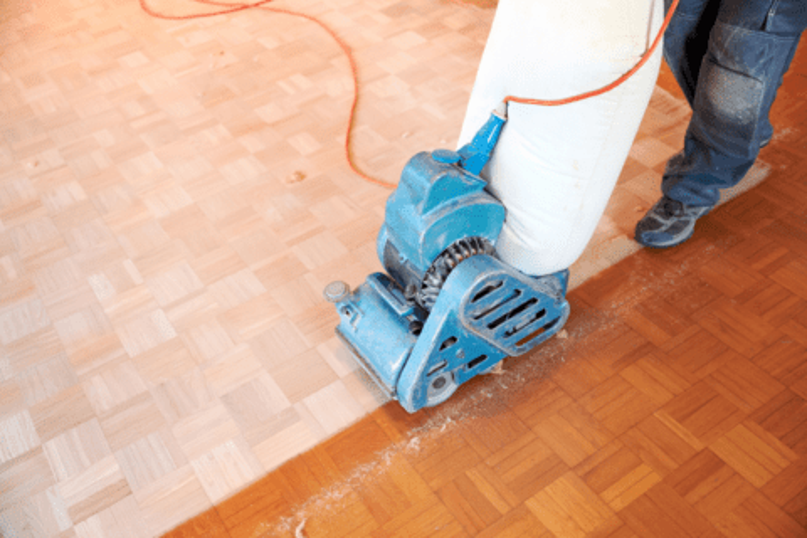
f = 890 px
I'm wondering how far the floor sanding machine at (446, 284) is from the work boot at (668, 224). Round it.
0.8 m
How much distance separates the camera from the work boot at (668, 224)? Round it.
2.5 m
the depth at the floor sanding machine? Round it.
2.0 m
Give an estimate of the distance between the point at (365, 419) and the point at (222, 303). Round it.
0.5 m
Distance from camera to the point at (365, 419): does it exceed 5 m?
nope
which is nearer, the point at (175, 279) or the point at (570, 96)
the point at (570, 96)
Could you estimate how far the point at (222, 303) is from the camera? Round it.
2.4 m
